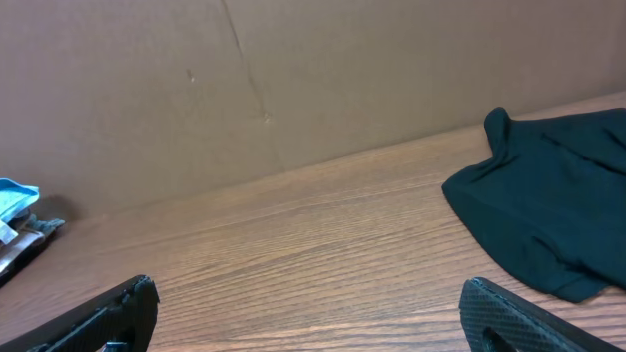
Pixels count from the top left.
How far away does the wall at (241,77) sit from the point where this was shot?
It's about 22.0 in away.
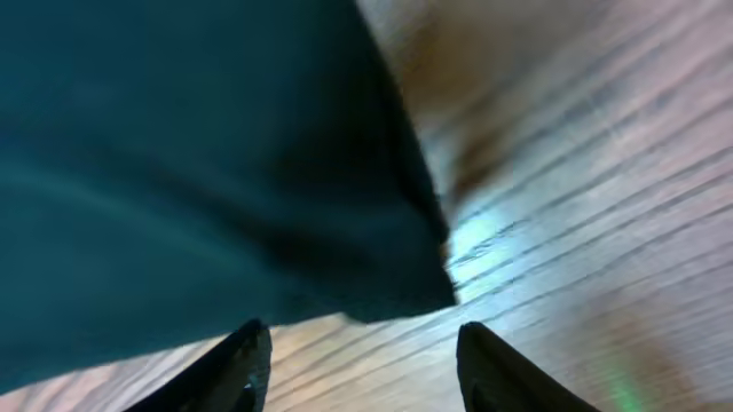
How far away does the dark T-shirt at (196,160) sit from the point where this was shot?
It's about 4.4 in away.
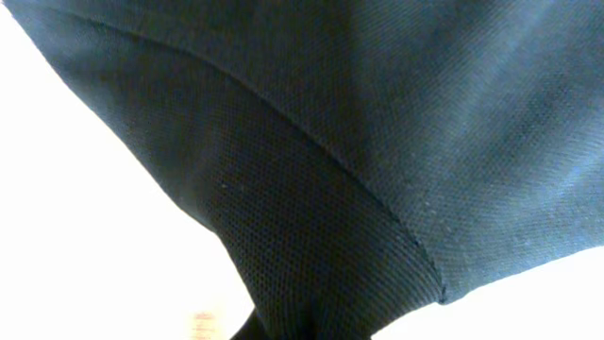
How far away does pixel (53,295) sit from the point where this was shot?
It's about 9.1 in away.
